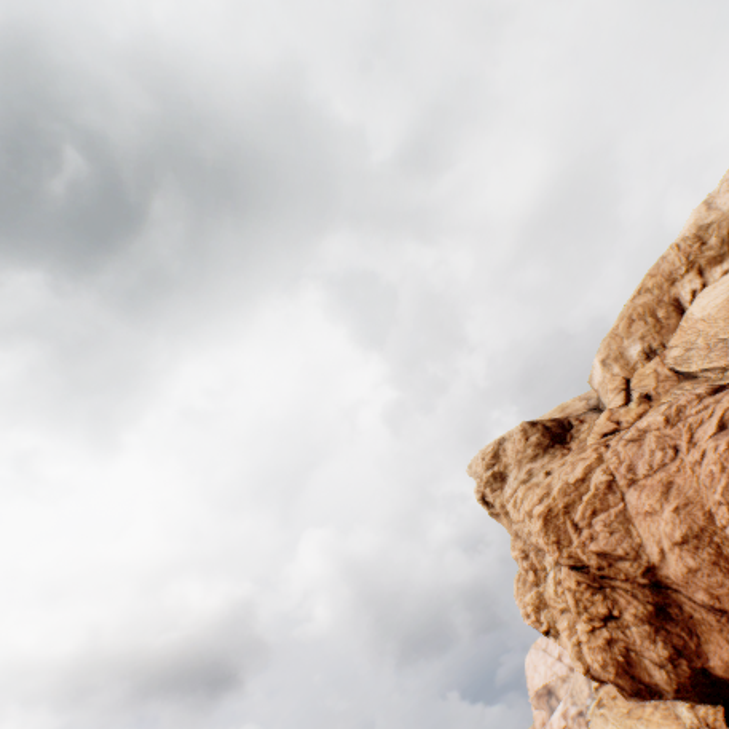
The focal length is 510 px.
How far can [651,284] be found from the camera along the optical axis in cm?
3641

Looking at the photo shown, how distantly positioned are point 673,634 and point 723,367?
13426 mm

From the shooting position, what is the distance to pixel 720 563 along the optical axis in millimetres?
22359

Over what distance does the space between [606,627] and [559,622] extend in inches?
173

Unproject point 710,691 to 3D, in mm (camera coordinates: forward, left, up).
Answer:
(25515, -17700, -16529)

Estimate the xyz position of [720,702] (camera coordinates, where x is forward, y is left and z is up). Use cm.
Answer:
(2693, -1920, -1805)

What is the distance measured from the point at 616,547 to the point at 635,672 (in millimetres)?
6689

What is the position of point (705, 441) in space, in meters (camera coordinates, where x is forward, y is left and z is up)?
(23.88, -16.03, -3.63)

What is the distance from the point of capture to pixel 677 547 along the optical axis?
23.6 metres

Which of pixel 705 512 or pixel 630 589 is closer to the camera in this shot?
pixel 705 512

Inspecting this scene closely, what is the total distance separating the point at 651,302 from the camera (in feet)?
118

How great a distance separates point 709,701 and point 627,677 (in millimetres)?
4186

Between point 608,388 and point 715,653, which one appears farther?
point 608,388

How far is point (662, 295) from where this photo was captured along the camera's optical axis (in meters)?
35.4

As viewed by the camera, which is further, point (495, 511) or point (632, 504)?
point (495, 511)

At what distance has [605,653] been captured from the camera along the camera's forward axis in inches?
1059

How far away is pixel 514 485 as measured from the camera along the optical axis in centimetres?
4006

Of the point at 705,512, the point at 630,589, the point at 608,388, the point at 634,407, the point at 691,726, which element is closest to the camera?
the point at 705,512

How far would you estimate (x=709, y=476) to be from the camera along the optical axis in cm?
2308

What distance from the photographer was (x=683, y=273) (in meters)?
34.9

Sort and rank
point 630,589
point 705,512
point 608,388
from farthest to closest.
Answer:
point 608,388 → point 630,589 → point 705,512

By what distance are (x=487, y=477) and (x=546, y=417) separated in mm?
8520

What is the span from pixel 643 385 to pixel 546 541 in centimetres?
1372
